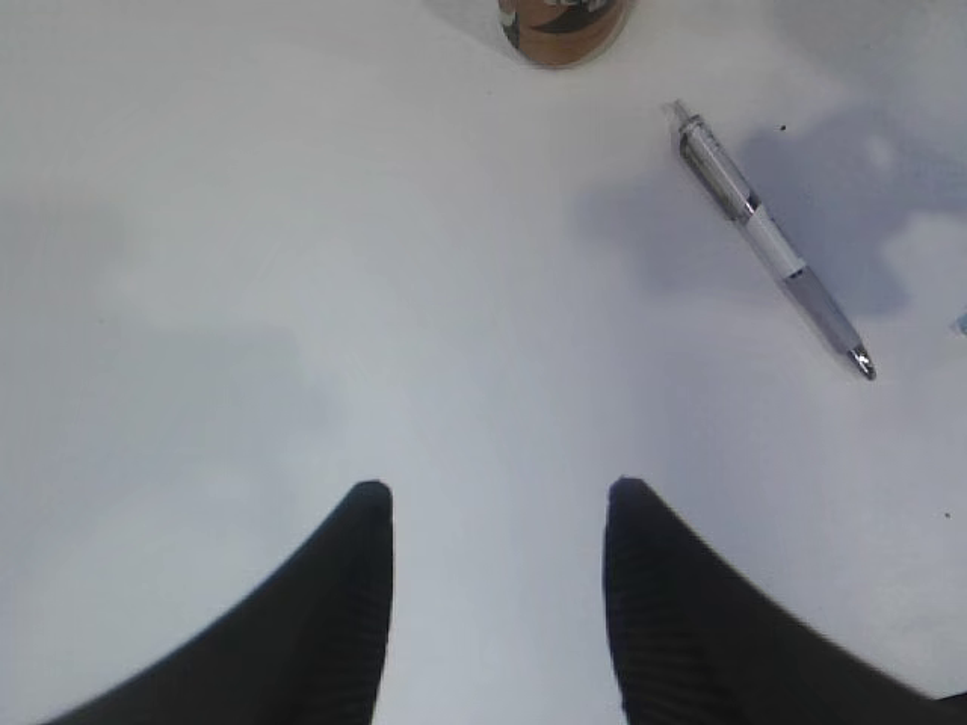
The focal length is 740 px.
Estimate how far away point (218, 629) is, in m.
0.077
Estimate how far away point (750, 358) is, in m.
0.328
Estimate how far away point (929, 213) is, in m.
0.329
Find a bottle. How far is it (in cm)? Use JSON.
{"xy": [559, 33], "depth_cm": 31.8}
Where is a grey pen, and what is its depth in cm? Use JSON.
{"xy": [700, 147], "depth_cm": 33.3}
